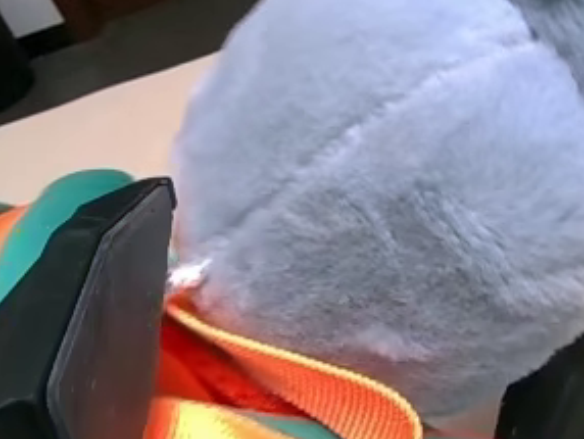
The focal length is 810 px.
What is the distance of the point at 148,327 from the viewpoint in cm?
10.8

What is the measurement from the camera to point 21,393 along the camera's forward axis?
7.8 cm

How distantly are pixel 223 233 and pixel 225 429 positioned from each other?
28 mm

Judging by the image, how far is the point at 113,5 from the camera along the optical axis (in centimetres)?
258.7

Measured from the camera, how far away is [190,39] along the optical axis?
2.434 meters

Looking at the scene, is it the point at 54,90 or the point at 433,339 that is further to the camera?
the point at 54,90

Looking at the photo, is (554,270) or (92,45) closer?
(554,270)

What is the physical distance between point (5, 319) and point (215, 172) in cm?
4.5

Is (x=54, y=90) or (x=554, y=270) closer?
(x=554, y=270)

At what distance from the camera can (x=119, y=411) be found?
9.5 centimetres

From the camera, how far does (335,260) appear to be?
114 millimetres

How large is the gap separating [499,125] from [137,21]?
262.6 centimetres

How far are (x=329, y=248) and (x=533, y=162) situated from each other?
0.031 m

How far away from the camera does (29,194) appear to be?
2.013 feet

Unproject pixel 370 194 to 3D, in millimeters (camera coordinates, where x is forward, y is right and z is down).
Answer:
(109, 11, -3)

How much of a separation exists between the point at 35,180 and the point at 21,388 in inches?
22.64

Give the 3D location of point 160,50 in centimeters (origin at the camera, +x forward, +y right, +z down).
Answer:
(244.8, -39.5, -51.6)

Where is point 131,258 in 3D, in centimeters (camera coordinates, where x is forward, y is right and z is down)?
(10.4, -2.0, 0.5)

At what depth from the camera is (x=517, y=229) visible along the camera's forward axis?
4.29 inches

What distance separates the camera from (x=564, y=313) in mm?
115
